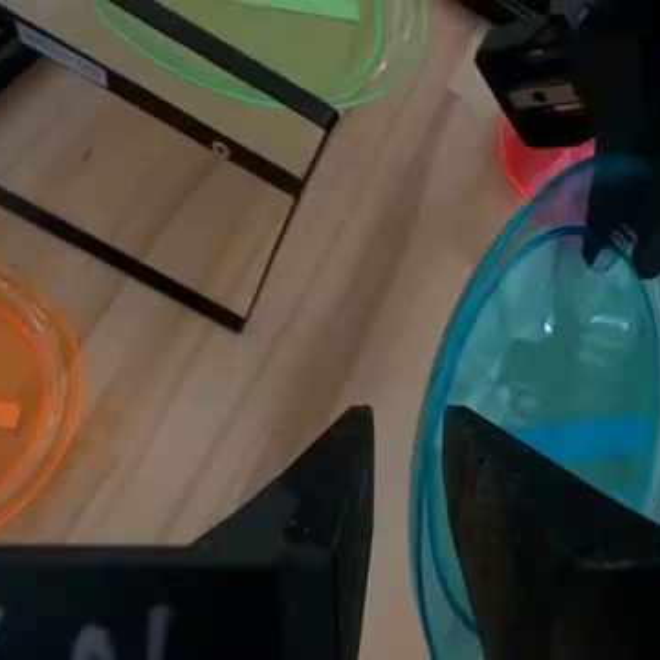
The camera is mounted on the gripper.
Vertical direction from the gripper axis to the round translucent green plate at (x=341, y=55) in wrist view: up
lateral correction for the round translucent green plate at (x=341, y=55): left
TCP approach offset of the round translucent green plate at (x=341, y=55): 18.8 cm
